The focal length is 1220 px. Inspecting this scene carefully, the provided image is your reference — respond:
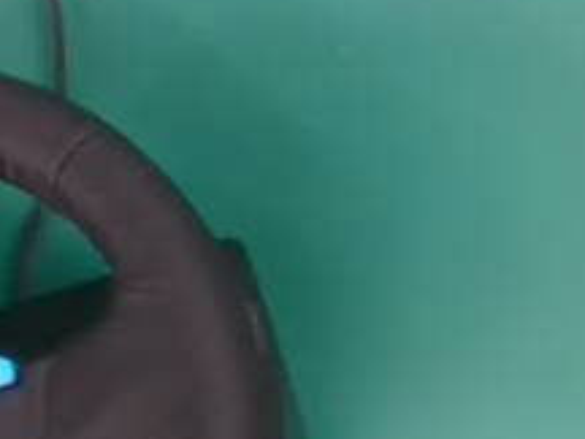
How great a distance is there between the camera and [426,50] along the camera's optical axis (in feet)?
1.527

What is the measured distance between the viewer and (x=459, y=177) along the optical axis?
478mm

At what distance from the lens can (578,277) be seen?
490mm

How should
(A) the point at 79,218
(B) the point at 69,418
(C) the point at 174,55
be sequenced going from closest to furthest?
1. (B) the point at 69,418
2. (A) the point at 79,218
3. (C) the point at 174,55

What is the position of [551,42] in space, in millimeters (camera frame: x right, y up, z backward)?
(97, 66, -467)

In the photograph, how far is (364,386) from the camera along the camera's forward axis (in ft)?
1.632

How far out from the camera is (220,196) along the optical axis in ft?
1.564

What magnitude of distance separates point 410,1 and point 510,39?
41 mm

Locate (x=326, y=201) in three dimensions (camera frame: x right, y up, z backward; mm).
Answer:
(13, 7, -479)

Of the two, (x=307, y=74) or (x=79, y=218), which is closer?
(x=79, y=218)

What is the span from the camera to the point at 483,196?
0.480 m

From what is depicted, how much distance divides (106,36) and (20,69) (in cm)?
3.5

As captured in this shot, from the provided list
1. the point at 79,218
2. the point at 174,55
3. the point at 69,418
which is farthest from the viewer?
the point at 174,55

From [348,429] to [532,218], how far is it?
4.45 inches

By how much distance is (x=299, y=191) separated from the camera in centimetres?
47.7

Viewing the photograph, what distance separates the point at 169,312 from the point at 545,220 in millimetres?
214

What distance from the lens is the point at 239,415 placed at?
0.988 feet

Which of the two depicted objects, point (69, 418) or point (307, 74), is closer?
point (69, 418)

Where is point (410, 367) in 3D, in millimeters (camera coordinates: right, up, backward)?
(48, -60, -496)

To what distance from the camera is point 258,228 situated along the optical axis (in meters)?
0.481

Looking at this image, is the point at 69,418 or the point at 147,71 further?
the point at 147,71

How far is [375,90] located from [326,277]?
0.076 m

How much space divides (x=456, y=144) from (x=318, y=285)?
0.253 feet
